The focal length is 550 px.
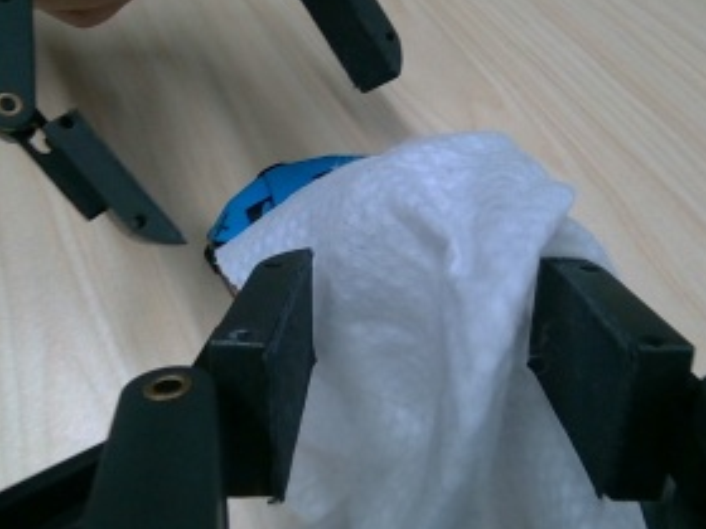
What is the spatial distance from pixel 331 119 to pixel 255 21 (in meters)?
0.076

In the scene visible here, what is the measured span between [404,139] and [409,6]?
0.093 meters

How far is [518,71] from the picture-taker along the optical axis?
9.56 inches

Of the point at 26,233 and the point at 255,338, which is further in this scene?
the point at 26,233

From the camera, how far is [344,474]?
0.117m

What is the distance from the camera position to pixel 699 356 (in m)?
0.170

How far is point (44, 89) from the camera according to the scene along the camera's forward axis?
23.0 centimetres

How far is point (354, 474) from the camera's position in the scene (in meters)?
0.113

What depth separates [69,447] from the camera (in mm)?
153

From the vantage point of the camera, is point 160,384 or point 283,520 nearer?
point 160,384

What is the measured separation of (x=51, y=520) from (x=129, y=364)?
0.356 feet

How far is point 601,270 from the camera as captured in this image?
0.088m

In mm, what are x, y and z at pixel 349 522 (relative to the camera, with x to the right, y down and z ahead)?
(-1, 55, 119)

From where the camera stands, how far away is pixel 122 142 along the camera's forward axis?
0.214m

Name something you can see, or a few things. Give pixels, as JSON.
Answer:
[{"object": "white wipe", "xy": [429, 366]}]

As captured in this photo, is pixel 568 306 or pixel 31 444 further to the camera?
pixel 31 444

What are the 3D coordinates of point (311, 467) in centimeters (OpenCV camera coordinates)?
(-1.0, 4.7, 12.8)

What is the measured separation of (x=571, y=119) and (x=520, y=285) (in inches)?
6.40
